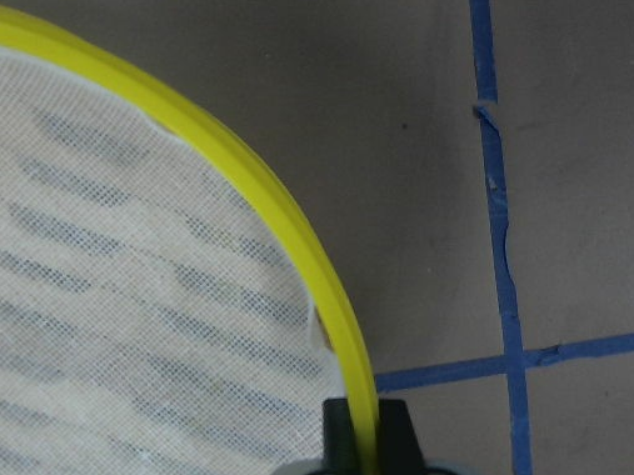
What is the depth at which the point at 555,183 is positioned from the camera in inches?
11.61

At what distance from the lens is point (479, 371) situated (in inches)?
11.91

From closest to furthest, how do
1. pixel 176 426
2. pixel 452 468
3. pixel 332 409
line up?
pixel 452 468 < pixel 332 409 < pixel 176 426

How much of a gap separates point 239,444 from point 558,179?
21.0 centimetres

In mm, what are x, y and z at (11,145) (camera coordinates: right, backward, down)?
(-83, -159, -25)

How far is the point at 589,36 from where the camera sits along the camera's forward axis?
0.946ft

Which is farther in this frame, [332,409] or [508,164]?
[508,164]

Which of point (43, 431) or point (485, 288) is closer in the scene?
point (43, 431)

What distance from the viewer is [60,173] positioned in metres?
0.162

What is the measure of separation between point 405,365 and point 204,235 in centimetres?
16.9

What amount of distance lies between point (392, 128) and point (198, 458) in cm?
17.8

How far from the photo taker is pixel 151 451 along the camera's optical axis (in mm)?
175

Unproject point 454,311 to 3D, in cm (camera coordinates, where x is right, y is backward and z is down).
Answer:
(7.0, -29.8, 3.8)

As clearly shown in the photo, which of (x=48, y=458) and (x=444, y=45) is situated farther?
(x=444, y=45)

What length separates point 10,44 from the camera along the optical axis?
127mm

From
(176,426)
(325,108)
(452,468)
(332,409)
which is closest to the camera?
(452,468)

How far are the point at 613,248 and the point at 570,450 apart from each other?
11.0 centimetres

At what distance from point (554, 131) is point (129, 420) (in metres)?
0.237

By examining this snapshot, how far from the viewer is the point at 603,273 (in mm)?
302

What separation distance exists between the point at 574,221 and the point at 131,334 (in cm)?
22.8

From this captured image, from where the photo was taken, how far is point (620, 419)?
0.311 m

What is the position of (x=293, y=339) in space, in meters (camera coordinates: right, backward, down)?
(-0.007, -0.166, 0.029)

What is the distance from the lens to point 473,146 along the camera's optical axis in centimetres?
29.0
